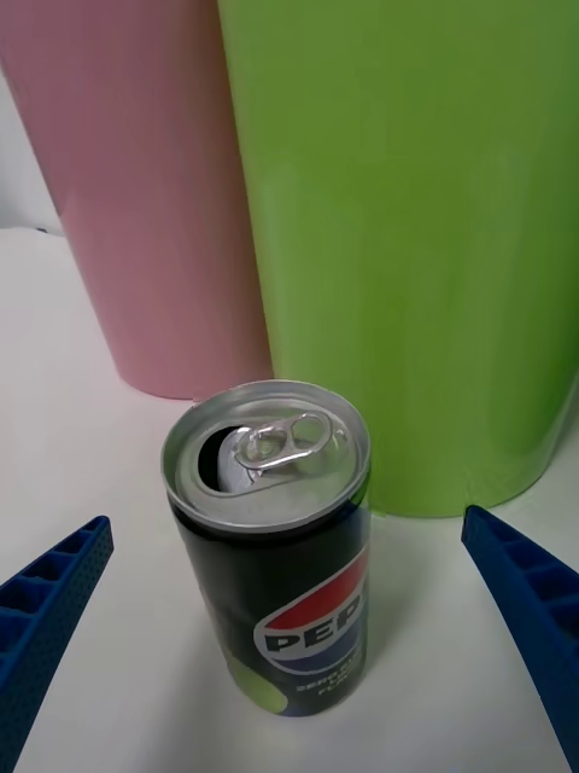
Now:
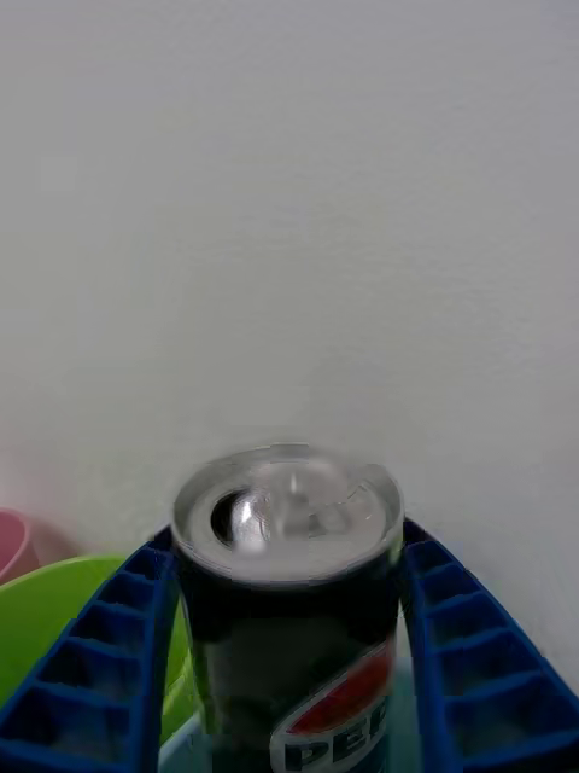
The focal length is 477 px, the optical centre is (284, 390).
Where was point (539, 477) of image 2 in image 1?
out of view
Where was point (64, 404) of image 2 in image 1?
out of view
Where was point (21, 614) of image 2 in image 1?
out of view
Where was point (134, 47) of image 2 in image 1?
out of view
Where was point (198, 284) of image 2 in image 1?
out of view
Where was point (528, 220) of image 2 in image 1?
out of view
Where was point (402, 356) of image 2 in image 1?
out of view
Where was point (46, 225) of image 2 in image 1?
out of view
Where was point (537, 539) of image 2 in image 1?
out of view
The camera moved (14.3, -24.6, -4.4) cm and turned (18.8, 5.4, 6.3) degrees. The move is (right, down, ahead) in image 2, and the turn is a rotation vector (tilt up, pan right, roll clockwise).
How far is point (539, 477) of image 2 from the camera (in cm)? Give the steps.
Same point in image 1: out of view, so can't triangulate
Depth ≈ 18.5 cm
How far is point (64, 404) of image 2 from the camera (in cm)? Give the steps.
Same point in image 1: out of view, so can't triangulate
Depth ≈ 32.9 cm
